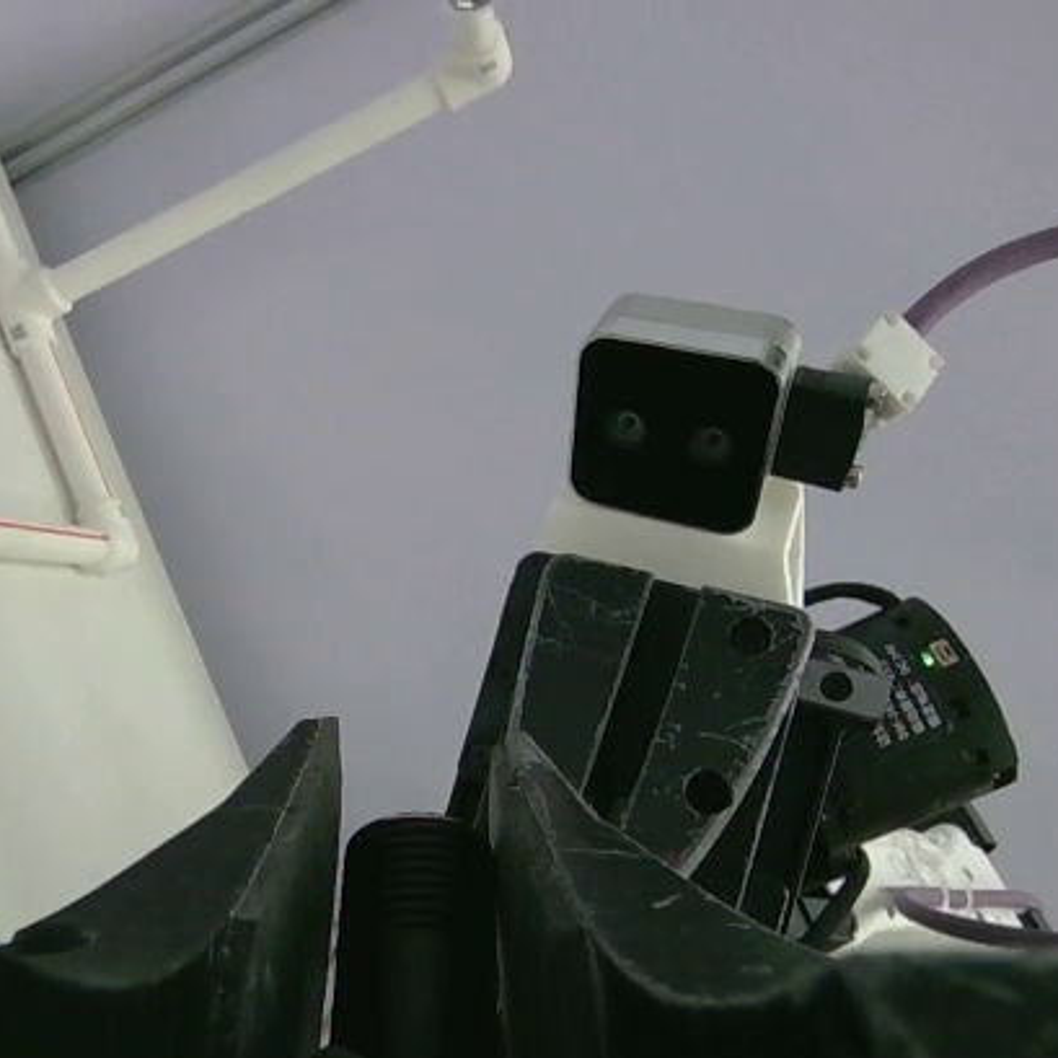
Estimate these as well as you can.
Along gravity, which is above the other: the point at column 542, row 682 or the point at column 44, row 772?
The point at column 542, row 682 is higher.
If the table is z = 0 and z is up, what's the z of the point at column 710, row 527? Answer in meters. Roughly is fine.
Its height is 0.34 meters.
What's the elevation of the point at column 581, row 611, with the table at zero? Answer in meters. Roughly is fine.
Its height is 0.31 meters.
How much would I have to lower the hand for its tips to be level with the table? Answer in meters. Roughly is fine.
The tips are 0.28 meters up.
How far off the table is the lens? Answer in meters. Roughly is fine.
It's 0.31 meters up.
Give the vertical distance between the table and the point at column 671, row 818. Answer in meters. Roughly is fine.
It's 0.31 meters up.
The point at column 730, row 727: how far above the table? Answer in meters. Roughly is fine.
Its height is 0.32 meters.
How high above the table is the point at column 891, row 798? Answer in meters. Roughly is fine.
Its height is 0.36 meters.
